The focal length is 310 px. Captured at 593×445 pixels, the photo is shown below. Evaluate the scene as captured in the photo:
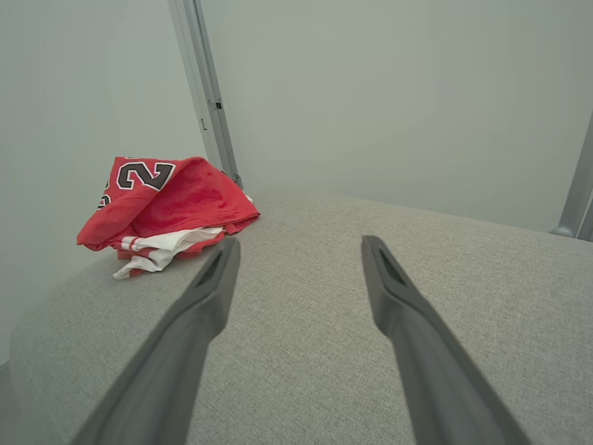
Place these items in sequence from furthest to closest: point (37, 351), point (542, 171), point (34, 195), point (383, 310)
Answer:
point (34, 195) → point (542, 171) → point (37, 351) → point (383, 310)

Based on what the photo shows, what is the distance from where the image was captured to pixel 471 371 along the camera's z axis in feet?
0.20

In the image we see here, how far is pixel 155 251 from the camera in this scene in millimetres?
386

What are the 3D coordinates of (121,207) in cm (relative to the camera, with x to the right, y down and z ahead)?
(-21.5, -1.8, 36.9)

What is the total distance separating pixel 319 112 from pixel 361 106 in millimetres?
125

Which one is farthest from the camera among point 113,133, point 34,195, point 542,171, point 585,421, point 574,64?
point 113,133

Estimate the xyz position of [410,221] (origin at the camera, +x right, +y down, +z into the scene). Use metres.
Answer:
(0.160, -0.001, 0.430)

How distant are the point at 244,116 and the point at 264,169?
18.5 cm

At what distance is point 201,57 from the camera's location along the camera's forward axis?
915 mm

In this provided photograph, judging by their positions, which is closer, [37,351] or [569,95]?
[37,351]

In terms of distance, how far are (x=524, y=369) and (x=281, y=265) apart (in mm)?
240

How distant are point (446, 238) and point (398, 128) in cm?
41.6

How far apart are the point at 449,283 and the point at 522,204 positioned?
0.46 meters

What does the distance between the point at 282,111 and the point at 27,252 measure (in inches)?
28.46

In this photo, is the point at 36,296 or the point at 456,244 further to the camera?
the point at 36,296

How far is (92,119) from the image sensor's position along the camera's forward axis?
0.70 metres

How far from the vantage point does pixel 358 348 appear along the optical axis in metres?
0.25

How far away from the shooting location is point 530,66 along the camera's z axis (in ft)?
1.73

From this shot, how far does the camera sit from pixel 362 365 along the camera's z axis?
0.24 metres

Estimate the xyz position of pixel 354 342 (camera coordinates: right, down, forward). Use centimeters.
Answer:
(4.9, 10.1, 25.7)

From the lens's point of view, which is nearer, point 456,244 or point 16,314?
point 456,244

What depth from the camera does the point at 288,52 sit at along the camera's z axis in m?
0.80

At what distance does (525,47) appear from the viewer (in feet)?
1.70
